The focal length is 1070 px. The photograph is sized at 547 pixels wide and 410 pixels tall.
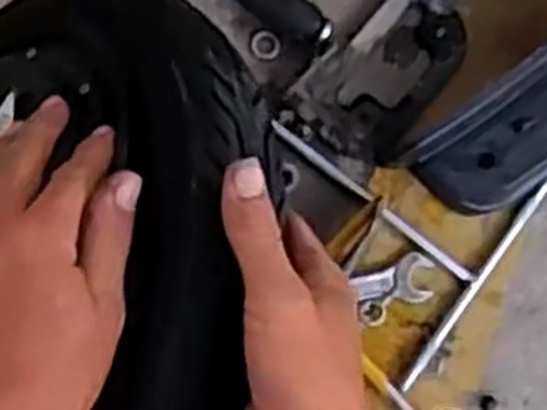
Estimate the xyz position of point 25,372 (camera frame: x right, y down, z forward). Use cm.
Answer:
(-9.4, 6.4, 40.1)

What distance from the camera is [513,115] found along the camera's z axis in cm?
78.1

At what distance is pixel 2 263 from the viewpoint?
0.415 m

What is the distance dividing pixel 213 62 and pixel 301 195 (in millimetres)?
258

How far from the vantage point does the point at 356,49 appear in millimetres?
779

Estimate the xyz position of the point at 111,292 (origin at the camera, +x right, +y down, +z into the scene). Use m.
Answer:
(-0.066, 0.036, 0.432)

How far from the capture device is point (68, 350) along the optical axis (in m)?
0.410

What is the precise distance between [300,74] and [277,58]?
2.3cm

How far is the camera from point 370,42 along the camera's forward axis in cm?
77.8

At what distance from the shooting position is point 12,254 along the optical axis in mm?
416

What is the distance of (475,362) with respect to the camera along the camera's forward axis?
781mm

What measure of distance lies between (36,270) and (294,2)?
1.321 feet

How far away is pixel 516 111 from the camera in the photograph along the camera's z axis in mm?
780

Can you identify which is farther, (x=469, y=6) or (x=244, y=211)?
(x=469, y=6)

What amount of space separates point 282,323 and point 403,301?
0.360m

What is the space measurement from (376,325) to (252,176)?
1.149 ft

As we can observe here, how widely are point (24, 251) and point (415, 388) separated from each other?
426 millimetres

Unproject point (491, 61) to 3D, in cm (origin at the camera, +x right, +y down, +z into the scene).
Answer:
(16.0, -10.5, 79.5)

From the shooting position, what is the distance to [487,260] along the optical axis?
0.791m
